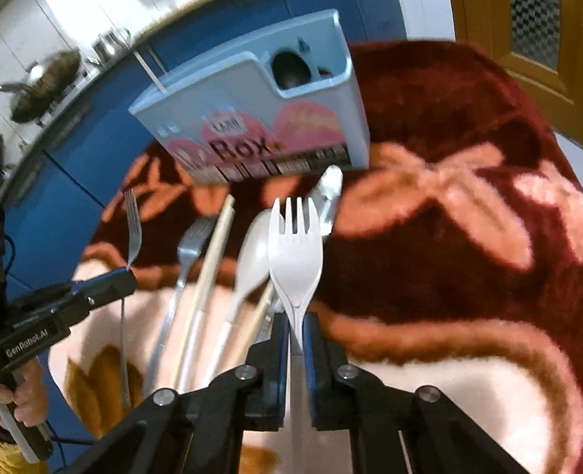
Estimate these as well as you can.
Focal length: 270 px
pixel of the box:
x=258, y=95
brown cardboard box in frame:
NO
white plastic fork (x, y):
x=296, y=252
